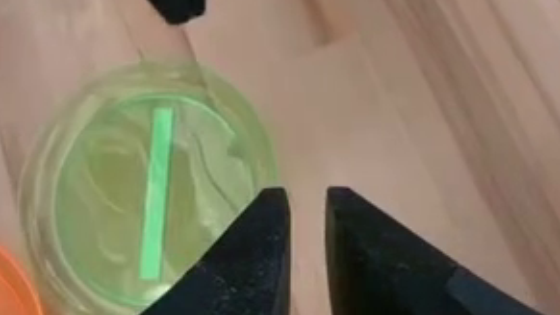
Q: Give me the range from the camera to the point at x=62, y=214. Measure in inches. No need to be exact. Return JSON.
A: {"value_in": 15}
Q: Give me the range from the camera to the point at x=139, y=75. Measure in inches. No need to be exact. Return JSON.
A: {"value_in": 15}
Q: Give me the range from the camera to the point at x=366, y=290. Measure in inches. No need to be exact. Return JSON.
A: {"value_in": 3}
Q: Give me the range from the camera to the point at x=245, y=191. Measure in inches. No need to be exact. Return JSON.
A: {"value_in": 14}
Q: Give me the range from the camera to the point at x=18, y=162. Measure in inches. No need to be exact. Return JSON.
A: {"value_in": 15}
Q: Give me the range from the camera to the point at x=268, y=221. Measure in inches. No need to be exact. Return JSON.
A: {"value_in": 4}
